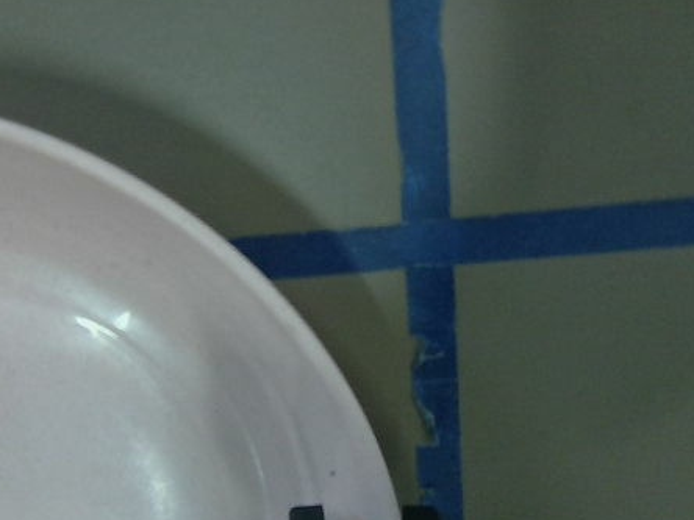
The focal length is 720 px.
Q: Say how far the spot at (x=202, y=492) is from the spot at (x=121, y=452). [mm] A rough figure will do.
A: 20 mm
Q: I want to know how far the spot at (x=513, y=183) is from the camera. [mm] A rough figure will do.
A: 148 mm
Q: What is the depth value of the spot at (x=505, y=506) (mm)? A rough figure will do.
A: 167 mm
Q: Say the depth of the spot at (x=479, y=433). [mm] A rough figure will do.
A: 162 mm
Q: Let me know the depth of the spot at (x=585, y=211). [mm] A rough figure will do.
A: 149 mm
Q: In this image, is the spot at (x=355, y=352) over 80 mm away from the camera?
A: Yes
